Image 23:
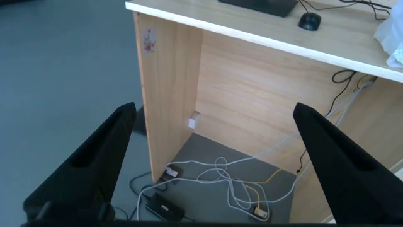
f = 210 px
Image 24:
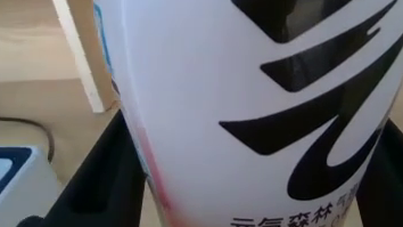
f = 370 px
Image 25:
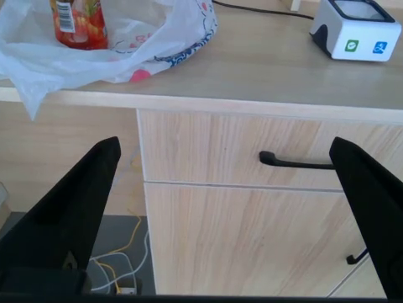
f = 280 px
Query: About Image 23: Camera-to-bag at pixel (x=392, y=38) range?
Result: 446 millimetres
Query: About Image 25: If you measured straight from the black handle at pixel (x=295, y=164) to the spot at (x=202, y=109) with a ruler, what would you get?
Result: 152 millimetres
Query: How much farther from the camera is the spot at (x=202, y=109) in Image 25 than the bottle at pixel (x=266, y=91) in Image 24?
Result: 273 millimetres
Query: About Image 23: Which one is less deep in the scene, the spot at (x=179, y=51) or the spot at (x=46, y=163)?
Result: the spot at (x=179, y=51)
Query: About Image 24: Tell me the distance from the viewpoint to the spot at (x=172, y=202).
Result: 85 millimetres
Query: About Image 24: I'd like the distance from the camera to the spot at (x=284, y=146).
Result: 71 millimetres
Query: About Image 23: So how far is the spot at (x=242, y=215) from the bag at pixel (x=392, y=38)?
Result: 1005 millimetres
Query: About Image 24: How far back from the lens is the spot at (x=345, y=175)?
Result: 79 millimetres
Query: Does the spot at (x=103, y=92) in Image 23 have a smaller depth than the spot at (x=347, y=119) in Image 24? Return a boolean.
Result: false
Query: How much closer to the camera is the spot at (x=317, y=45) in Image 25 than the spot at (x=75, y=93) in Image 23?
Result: 1175 millimetres
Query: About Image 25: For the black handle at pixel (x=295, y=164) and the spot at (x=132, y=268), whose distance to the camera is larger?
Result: the spot at (x=132, y=268)
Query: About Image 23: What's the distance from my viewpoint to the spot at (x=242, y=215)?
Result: 1135 millimetres
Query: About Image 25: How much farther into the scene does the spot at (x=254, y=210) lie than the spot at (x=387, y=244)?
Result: 388 millimetres
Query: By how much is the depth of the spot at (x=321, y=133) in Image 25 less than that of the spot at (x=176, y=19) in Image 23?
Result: 158 millimetres
